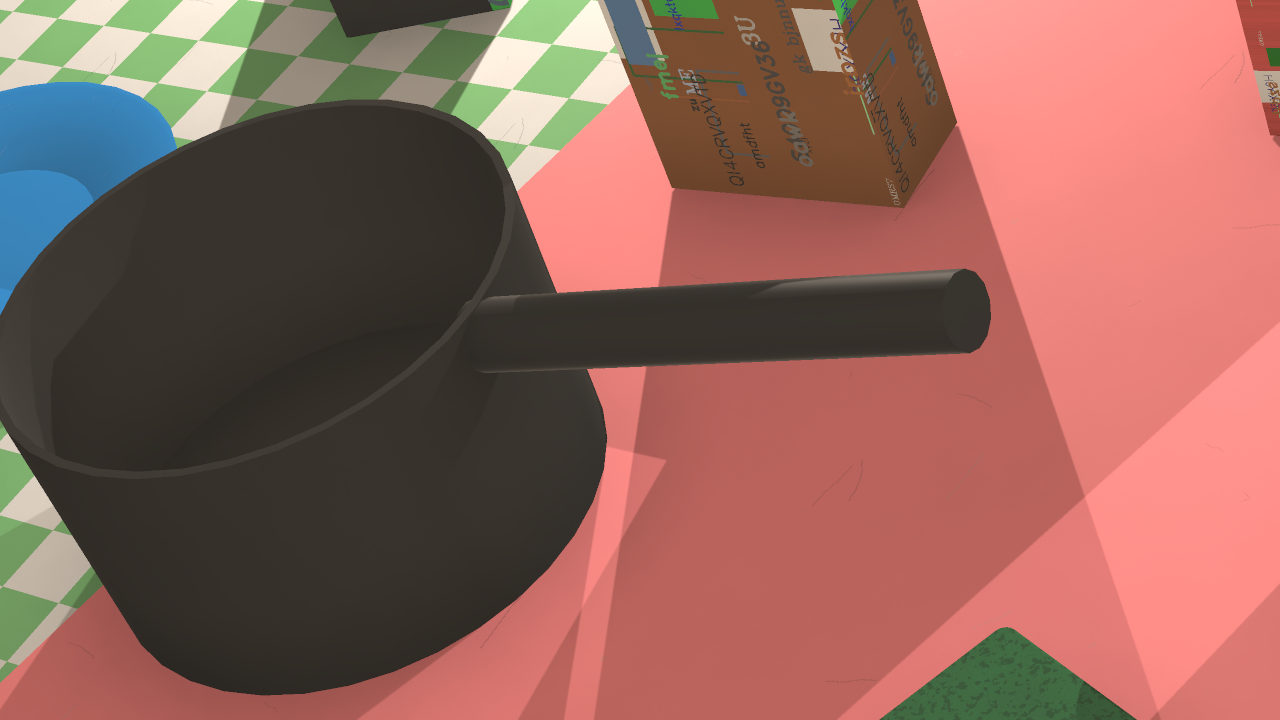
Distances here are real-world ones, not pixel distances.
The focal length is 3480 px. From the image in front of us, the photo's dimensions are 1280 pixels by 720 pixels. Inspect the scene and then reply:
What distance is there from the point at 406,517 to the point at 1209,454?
23.2 centimetres

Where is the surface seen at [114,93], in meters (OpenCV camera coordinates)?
(-0.197, -0.100, 1.305)

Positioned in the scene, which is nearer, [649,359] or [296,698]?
[649,359]

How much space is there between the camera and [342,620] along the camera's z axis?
1023mm

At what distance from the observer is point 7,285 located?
1.253 m

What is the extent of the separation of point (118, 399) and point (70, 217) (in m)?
0.169

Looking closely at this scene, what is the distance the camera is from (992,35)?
3.885 ft

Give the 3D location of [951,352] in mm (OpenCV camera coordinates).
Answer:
(81, -2, 899)

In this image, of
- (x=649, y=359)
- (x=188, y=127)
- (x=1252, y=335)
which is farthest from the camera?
(x=188, y=127)

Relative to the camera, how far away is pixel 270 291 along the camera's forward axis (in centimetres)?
114.7

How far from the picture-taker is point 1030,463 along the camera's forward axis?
1.020 m

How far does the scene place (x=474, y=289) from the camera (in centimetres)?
113.5

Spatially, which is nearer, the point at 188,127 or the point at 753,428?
the point at 753,428

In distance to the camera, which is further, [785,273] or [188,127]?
[188,127]

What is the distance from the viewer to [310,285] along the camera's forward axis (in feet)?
3.770

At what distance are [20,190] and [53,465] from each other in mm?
311

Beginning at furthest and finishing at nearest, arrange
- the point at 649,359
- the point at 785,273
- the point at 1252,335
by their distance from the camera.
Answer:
1. the point at 785,273
2. the point at 1252,335
3. the point at 649,359

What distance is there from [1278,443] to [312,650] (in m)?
0.289

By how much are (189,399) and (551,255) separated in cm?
13.0

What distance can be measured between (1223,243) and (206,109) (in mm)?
423

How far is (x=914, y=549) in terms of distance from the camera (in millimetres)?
1008

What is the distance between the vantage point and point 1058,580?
3.216 ft

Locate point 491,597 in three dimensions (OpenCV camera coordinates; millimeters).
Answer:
(-44, 71, 1039)
